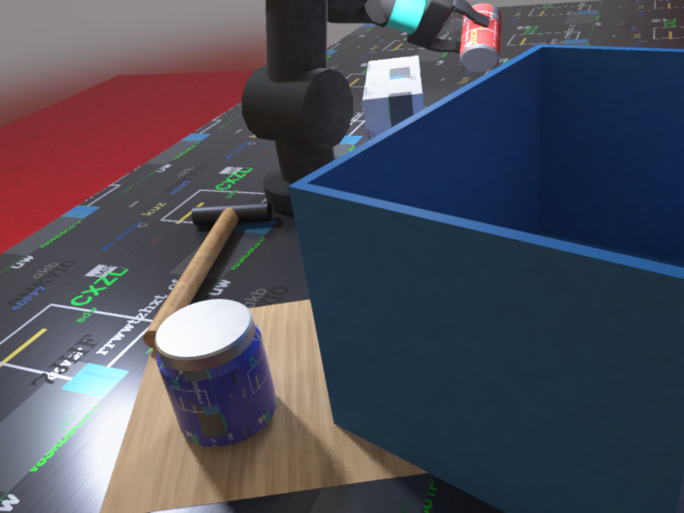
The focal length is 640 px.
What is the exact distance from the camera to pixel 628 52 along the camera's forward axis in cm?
60.6

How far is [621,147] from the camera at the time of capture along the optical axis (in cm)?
65.2

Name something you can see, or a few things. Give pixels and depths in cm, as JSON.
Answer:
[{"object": "can", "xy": [481, 40], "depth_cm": 118.1}, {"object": "hammer", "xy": [206, 254], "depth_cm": 78.4}, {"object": "jar", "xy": [215, 372], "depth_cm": 49.3}]

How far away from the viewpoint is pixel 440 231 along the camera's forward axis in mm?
361

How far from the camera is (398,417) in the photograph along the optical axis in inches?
18.69

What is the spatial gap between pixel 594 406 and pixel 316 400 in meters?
0.275

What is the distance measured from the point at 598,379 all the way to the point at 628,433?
0.035 meters

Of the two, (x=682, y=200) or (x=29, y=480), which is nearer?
(x=29, y=480)

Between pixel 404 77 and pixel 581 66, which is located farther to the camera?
pixel 404 77

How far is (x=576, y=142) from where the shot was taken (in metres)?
0.681

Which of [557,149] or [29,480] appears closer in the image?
[29,480]

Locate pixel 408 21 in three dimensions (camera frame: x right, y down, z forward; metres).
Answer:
(0.122, -0.432, 1.176)

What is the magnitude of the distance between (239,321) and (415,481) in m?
0.185

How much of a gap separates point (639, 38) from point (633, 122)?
98.5 cm

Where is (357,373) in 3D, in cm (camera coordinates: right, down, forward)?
(1.2, 8.8, 48.2)

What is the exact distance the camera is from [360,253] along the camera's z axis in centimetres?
41.5

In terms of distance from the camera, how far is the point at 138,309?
73.9 cm

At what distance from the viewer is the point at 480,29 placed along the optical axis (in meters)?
1.193
